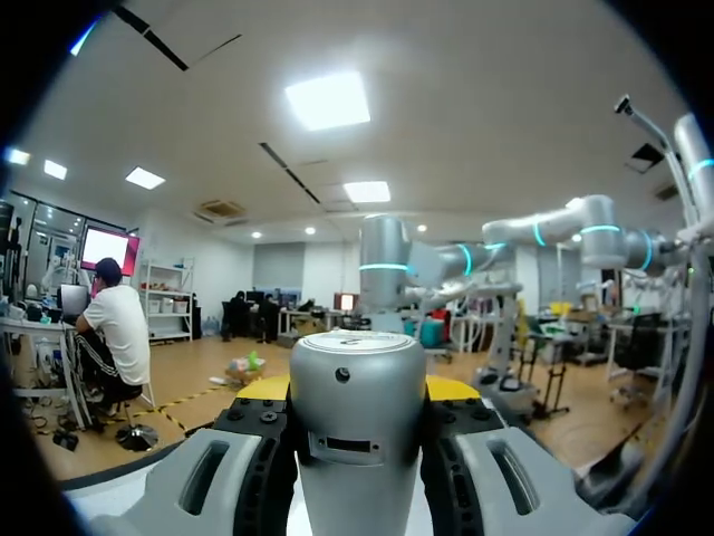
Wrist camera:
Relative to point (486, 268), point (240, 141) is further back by 1.29 meters.
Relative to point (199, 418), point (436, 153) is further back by 0.94 meters.
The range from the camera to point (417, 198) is 3.45 meters.
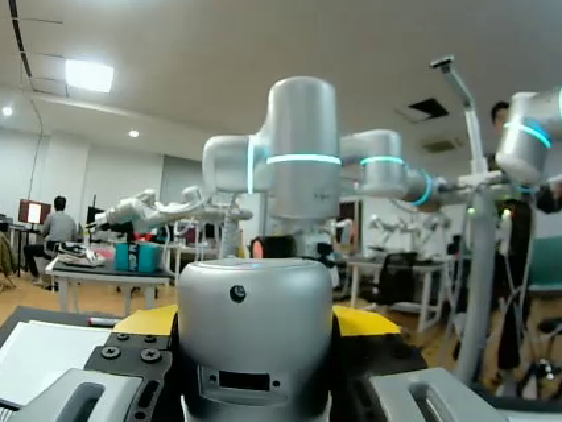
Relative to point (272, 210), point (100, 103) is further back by 2.68 meters.
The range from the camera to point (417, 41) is 1.83 meters.
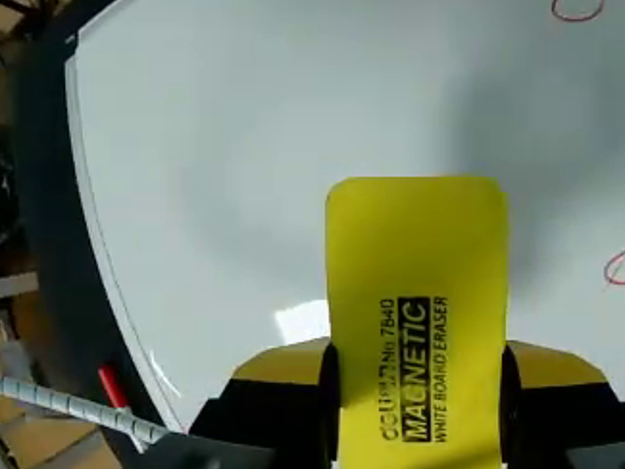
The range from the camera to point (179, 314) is 0.28 meters.
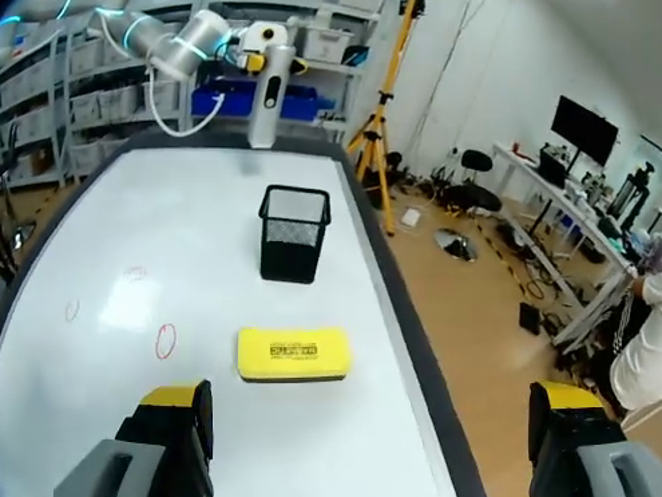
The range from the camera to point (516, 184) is 2.90 meters.
